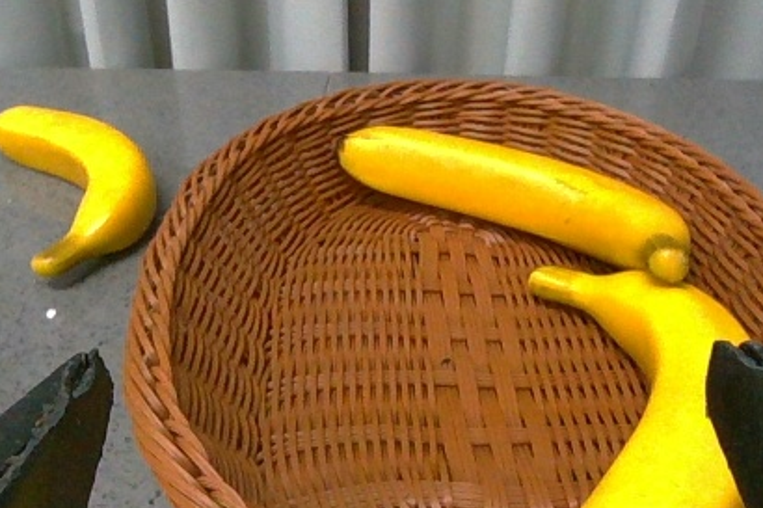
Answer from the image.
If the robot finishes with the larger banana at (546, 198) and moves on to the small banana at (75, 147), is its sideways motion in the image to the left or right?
left
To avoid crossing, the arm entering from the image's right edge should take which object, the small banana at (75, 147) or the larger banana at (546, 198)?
the larger banana
